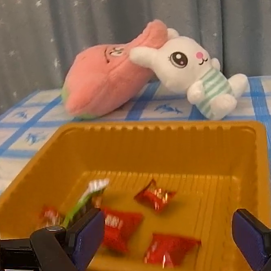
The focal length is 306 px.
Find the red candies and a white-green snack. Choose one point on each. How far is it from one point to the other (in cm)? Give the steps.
Red candies: at (154, 195), depth ~ 33.4 cm
White-green snack: at (87, 200), depth ~ 33.1 cm
Offset across the image ~ 7.6 cm
Depth offset = 33.4 - 33.1 = 0.3 cm
Distance = sqrt(offset across the image**2 + depth offset**2) = sqrt(7.6**2 + 0.3**2) = 7.6 cm
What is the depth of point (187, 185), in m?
0.369
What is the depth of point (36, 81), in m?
0.838
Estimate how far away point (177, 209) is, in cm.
33.8
